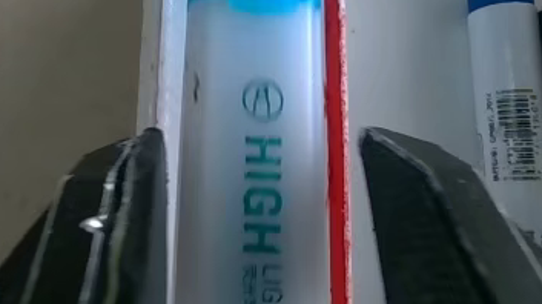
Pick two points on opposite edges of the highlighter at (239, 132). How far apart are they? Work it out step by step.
True size ≈ 2.3 cm
Edges: (183, 132), (324, 132)
Apparent size = 324 - 183 = 141 px
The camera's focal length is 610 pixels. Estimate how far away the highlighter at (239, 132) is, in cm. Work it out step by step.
Distance = focal length × true size / apparent size = 610 × 2.3 / 141 = 10.0 cm
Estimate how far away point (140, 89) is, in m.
0.131
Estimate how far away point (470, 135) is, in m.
0.133
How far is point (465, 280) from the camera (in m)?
0.062
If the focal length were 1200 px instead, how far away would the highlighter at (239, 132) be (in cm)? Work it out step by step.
Distance = focal length × true size / apparent size = 1200 × 2.3 / 141 = 19.6 cm
